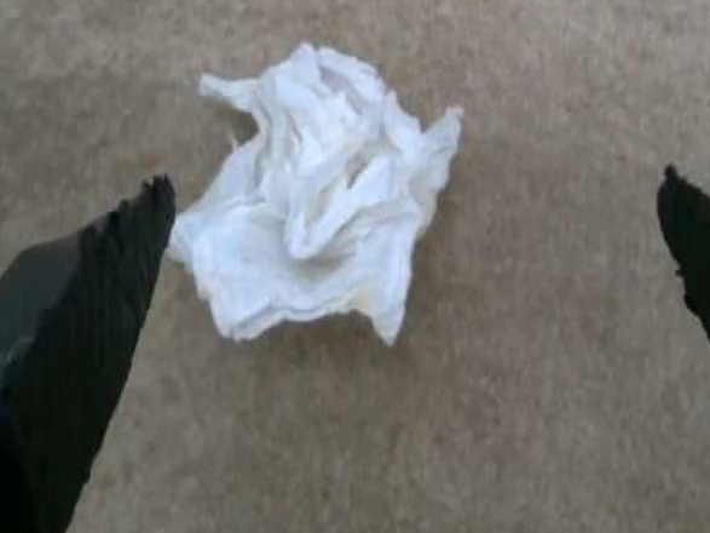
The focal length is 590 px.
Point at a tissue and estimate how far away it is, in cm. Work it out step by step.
Position in the image: (319, 192)
Edges: (290, 321), (341, 54)
Apparent span = sqrt((341 - 290)^2 + (321 - 54)^2) = 272 px
True span: about 9.0 cm
Distance from the camera = focal length * true span / apparent span = 590 * 9.0 / 272 = 19.5 cm
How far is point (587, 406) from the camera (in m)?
0.189
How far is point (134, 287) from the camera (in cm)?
10.7
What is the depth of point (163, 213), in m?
0.124
